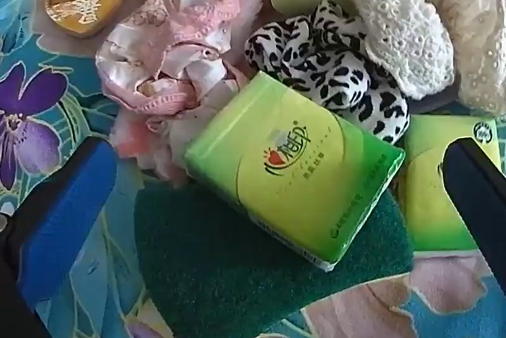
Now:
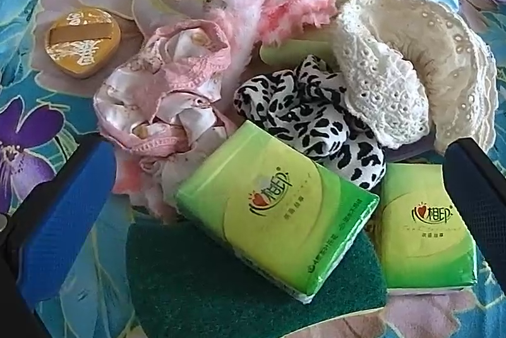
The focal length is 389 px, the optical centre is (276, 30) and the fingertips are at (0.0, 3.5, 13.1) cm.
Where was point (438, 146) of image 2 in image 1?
[463, 97]
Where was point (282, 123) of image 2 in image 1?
[297, 73]
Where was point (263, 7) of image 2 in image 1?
out of view
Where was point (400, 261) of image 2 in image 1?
[427, 221]
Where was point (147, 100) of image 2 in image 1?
[152, 54]
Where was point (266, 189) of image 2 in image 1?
[282, 146]
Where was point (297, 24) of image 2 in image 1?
out of view
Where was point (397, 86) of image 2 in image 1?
[421, 30]
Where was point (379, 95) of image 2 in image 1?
[402, 40]
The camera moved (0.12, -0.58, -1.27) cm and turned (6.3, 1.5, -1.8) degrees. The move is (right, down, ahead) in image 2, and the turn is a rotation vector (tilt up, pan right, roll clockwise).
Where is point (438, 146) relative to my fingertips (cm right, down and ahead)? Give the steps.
Match in image 1: (463, 97)
Lens distortion: too large to triangulate
Estimated depth ≈ 17.8 cm
Right of the camera ≈ 8.2 cm
Down from the camera ≈ 5.8 cm
Offset = (right, down, depth) - fingertips = (8.2, 5.8, 17.8) - (0.0, 3.5, 13.1) = (8.2, 2.3, 4.7) cm
Between the fingers? no
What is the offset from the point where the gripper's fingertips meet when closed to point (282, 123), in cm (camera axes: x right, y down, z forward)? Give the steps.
Match in image 1: (297, 73)
Lens distortion: small
Without the rotation = (297, 73) rotated by (-6.3, -1.5, 1.8) degrees = (285, 117)
Parallax in y = 117 - 123 = -6 px, too small to triangulate
Estimated depth ≈ 16.5 cm
Right of the camera = (x - centre x) * depth / focal length = (282 - 276) * 16.5 / 389 = 0.3 cm
Down from the camera = (y - centre y) * depth / focal length = (123 - 30) * 16.5 / 389 = 3.9 cm
Offset = (right, down, depth) - fingertips = (0.3, 3.9, 16.5) - (0.0, 3.5, 13.1) = (0.3, 0.4, 3.4) cm
Between the fingers? no
